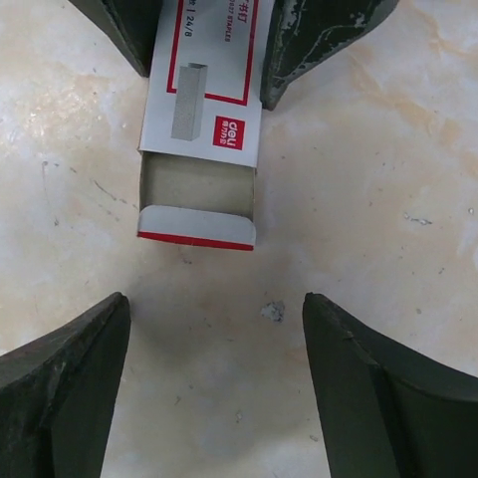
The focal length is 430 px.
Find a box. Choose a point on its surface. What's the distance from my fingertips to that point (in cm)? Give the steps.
Where the fingertips would meet: pixel (218, 301), depth ≈ 14.9 cm
Box: pixel (199, 144), depth ≈ 14.1 cm
Ahead = object depth − fingertip depth = 14.1 − 14.9 = -0.8 cm
Right of the fingertips ≈ -0.6 cm
Down from the fingertips ≈ -5.2 cm
Straight-line distance = √(ahead² + right² + down²) = √((-0.8)² + (-0.6)² + (-5.2)²) = 5.3 cm
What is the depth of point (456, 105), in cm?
16.5
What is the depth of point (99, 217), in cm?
15.3
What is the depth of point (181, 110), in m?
0.140
